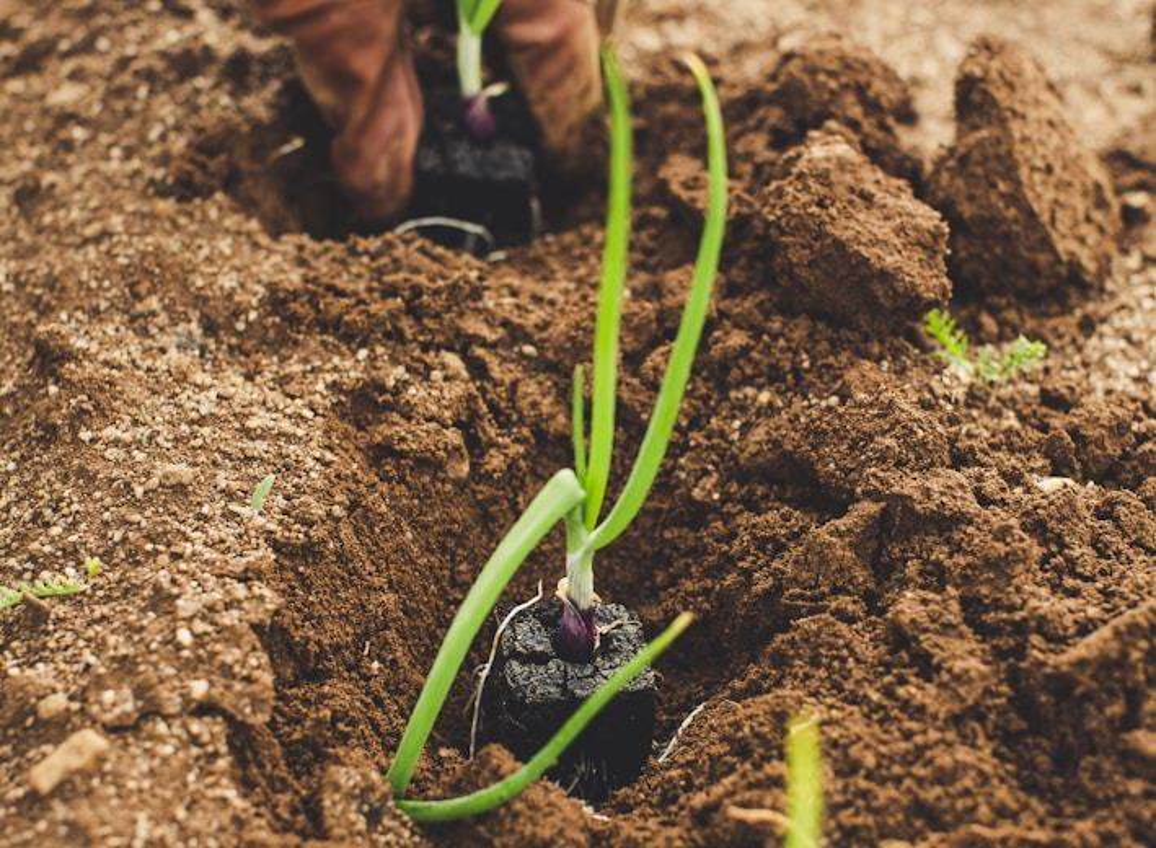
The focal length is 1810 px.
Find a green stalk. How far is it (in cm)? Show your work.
Pixel: (685, 325)
Endpoints: (612, 540), (705, 66)
Size in the image = sqrt((705 - 612)**2 + (540 - 66)**2) = 483 px
Physical size ~ 10.7 cm
Depth = focal length * physical size / size in the image = 1810 * 10.7 / 483 = 40.1 cm
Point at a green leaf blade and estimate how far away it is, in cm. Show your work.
Pixel: (608, 289)
Endpoints: (592, 527), (612, 48)
Size in the image = sqrt((612 - 592)**2 + (527 - 48)**2) = 479 px
Physical size ~ 10.6 cm
Depth = focal length * physical size / size in the image = 1810 * 10.6 / 479 = 40.1 cm
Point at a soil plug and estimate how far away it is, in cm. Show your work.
Pixel: (561, 693)
Endpoints: (519, 613), (626, 783)
Size in the image = sqrt((626 - 519)**2 + (783 - 613)**2) = 201 px
Physical size ~ 5.1 cm
Depth = focal length * physical size / size in the image = 1810 * 5.1 / 201 = 45.9 cm
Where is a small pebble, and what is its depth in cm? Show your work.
Pixel: (69, 760)
Endpoints: (30, 785), (103, 737)
Size in the image = sqrt((103 - 30)**2 + (785 - 737)**2) = 87 px
Physical size ~ 2.0 cm
Depth = focal length * physical size / size in the image = 1810 * 2.0 / 87 = 41.6 cm
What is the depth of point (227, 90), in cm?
60.3
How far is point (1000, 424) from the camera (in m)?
0.507
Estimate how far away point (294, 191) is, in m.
0.599
